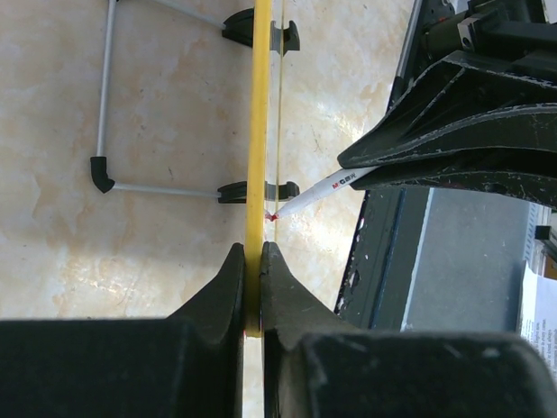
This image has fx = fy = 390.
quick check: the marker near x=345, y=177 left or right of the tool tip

right

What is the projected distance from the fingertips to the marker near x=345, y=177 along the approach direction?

7.8 centimeters

